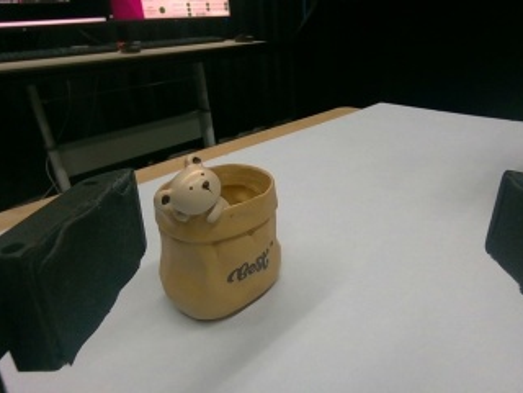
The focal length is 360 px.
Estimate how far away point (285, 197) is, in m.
0.385
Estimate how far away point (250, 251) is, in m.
0.220
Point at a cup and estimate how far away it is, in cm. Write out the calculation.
Location: (218, 246)
Opposite edges: (161, 240), (275, 232)
Apparent size = √((275 - 161)² + (240 - 232)²) = 114 px
Physical size ≈ 7.2 cm
Depth = focal length · physical size / apparent size = 360 · 7.2 / 114 = 22.7 cm
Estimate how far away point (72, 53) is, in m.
1.345
